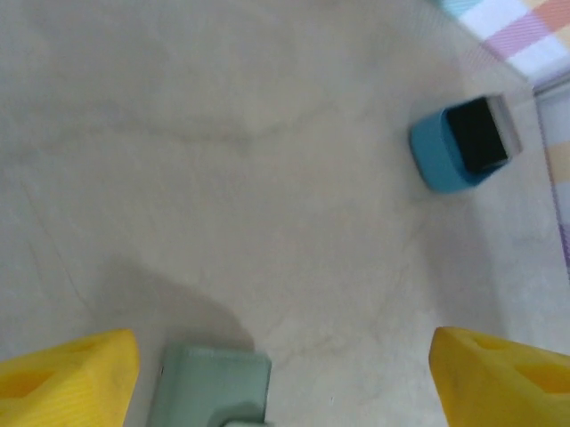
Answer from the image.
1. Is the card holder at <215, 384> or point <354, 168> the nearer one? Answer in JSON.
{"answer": "card holder at <215, 384>"}
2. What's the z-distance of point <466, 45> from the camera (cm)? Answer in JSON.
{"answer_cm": 59.3}
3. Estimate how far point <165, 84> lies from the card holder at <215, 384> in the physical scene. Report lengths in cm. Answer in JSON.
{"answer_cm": 21.2}
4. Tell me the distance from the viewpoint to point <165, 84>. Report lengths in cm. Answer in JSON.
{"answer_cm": 25.6}
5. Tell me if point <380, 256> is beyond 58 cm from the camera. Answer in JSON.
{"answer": false}
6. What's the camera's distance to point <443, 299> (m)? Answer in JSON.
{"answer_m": 0.399}
